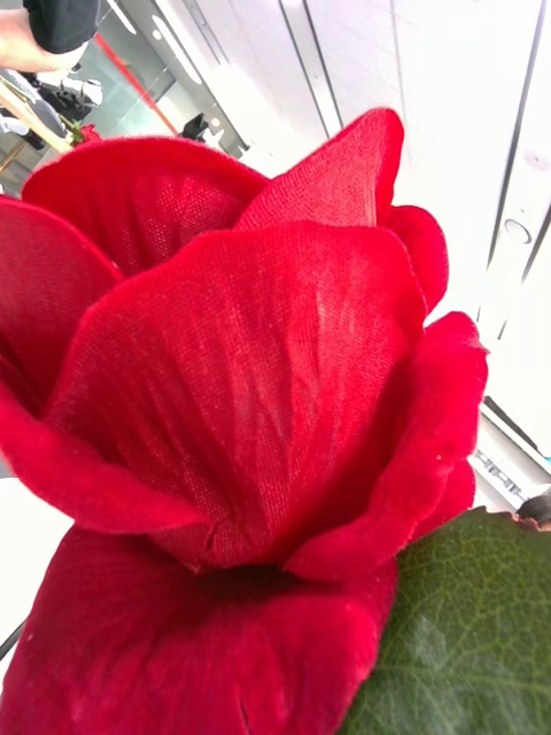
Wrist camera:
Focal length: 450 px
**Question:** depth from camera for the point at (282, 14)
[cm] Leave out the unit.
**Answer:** 343.8

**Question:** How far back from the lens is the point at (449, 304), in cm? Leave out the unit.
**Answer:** 535.4

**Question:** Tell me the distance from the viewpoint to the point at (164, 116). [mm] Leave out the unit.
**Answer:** 5916

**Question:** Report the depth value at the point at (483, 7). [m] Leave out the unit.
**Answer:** 2.146

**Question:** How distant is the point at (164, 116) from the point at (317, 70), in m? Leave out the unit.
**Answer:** 3.001

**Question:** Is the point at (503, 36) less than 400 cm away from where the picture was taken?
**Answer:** Yes

